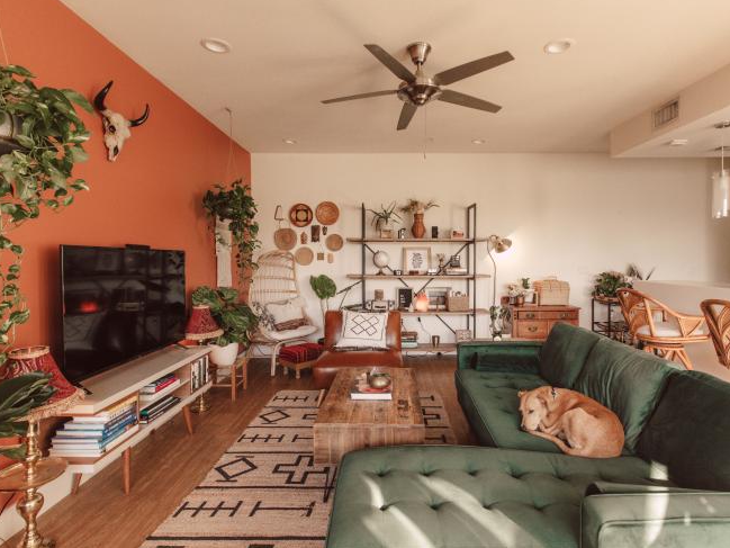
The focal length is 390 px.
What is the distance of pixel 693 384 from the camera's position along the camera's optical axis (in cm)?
160

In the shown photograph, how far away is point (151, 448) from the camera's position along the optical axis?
9.40 feet

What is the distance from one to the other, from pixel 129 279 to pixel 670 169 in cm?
647

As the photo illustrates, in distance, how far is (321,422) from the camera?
2.20 meters

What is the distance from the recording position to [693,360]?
346cm

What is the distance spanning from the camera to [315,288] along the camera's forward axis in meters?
5.16

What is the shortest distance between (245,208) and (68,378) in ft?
7.41

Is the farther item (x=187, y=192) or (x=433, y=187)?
(x=433, y=187)

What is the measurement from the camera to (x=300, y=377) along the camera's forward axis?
4487 mm

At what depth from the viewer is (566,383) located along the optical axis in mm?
2471

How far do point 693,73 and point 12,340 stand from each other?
15.5 ft

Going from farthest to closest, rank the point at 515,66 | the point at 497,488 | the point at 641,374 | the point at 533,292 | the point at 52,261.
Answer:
the point at 533,292 → the point at 515,66 → the point at 52,261 → the point at 641,374 → the point at 497,488

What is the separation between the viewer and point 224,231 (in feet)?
13.9

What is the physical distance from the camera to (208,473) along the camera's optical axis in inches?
99.4

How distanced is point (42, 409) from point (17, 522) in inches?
29.8

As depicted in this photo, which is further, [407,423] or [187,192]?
[187,192]

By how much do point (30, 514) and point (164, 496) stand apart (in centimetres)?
61

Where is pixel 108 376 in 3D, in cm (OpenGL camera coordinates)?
(-156, -62, -246)

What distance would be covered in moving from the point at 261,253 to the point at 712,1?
4.92 m

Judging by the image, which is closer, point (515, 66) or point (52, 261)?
point (52, 261)

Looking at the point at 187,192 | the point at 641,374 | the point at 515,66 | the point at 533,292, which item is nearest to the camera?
the point at 641,374

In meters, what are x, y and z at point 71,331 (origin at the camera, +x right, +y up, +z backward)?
(-1.58, -0.31, -2.18)

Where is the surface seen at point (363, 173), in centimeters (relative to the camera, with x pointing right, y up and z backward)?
(0, 139, -536)
